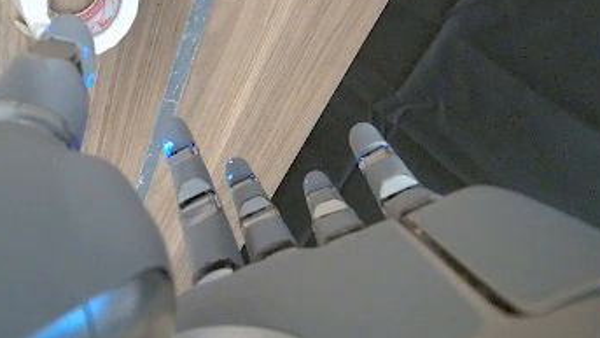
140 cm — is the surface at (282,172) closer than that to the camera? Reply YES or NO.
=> YES
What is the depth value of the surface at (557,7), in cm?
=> 38.5 cm
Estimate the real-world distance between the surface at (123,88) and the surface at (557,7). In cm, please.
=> 37.5 cm
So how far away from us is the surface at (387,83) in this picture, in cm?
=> 48.6 cm
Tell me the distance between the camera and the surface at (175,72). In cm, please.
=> 31.2 cm
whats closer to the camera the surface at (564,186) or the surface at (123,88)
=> The surface at (123,88)
